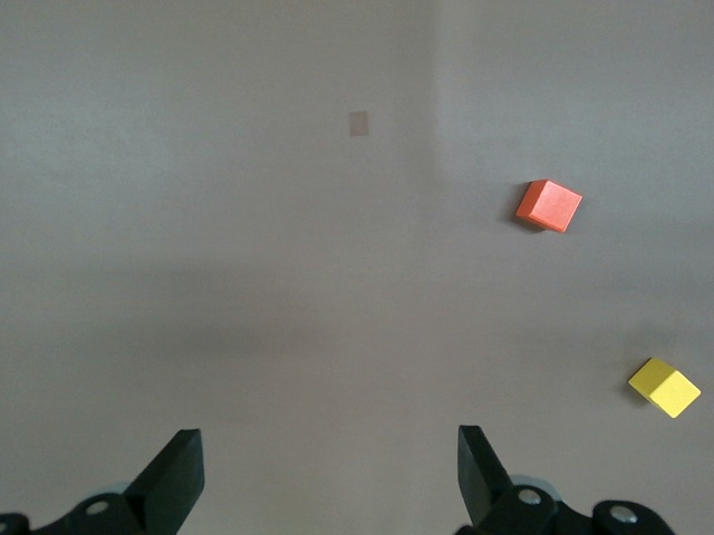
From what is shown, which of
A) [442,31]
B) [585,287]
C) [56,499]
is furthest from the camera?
[56,499]

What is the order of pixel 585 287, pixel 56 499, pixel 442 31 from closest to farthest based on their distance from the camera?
pixel 442 31
pixel 585 287
pixel 56 499

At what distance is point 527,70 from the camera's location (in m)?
0.531

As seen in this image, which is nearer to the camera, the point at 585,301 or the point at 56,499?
the point at 585,301

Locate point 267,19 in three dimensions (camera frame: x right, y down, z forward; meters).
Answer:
(-0.113, -0.307, 0.520)

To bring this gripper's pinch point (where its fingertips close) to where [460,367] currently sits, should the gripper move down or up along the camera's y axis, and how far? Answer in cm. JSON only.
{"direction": "down", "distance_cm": 6.9}

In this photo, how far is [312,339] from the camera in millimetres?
589

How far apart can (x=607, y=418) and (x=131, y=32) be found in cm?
81.0

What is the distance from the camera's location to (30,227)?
0.562 metres

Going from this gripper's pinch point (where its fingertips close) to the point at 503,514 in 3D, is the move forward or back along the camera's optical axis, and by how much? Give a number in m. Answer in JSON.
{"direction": "back", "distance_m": 0.065}

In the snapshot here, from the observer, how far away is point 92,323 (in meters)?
0.584

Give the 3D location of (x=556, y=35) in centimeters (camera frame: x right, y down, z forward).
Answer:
(23.9, -29.1, 52.4)

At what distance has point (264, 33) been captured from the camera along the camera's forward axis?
0.523 m

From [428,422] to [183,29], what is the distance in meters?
0.604

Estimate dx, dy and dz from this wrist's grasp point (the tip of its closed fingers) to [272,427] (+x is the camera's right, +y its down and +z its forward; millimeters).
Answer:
(-114, 158, 447)

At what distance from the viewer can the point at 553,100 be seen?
1.763 feet

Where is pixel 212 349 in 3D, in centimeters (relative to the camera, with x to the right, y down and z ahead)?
(-20.3, 10.6, 59.1)

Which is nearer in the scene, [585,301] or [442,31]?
[442,31]

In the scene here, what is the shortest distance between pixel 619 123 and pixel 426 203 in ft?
0.862

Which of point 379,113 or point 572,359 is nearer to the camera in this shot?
point 379,113

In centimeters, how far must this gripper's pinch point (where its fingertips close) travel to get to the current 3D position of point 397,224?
42.2

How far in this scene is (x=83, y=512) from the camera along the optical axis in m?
0.101

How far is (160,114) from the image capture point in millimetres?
539

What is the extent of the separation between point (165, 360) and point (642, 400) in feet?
2.198

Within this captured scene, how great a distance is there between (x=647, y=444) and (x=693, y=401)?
0.087m

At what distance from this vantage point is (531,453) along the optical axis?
61.9 cm

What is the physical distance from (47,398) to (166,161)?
0.378 meters
